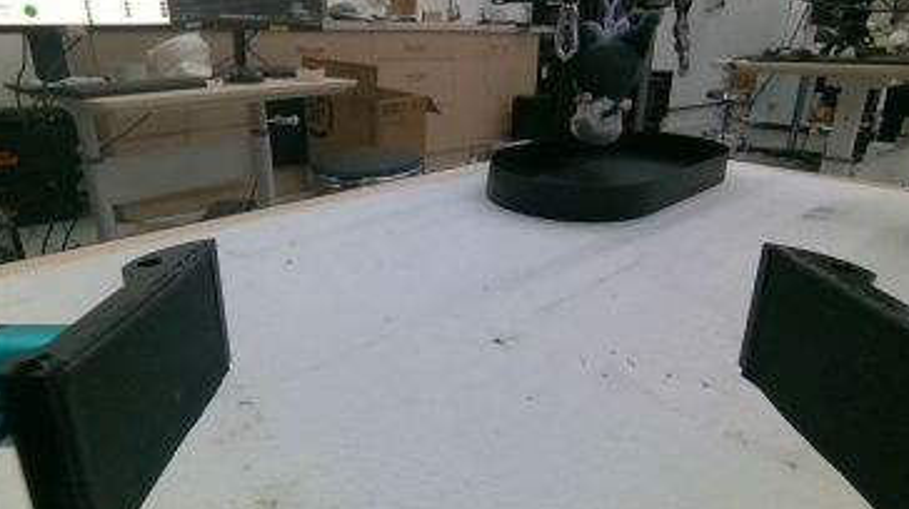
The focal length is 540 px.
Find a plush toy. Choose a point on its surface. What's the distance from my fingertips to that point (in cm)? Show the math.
Where the fingertips would meet: at (476, 270), depth ≈ 11.4 cm
Plush toy: at (608, 58), depth ≈ 52.3 cm
Forward = object depth − fingertip depth = 52.3 − 11.4 = 40.9 cm
Right of the fingertips ≈ 16.3 cm
Down from the fingertips ≈ -17.8 cm
Total distance = √(forward² + right² + down²) = √(40.9² + 16.3² + (-17.8)²) = 47.5 cm
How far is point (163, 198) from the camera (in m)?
2.098
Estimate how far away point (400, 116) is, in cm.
230.4
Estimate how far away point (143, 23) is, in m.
1.586
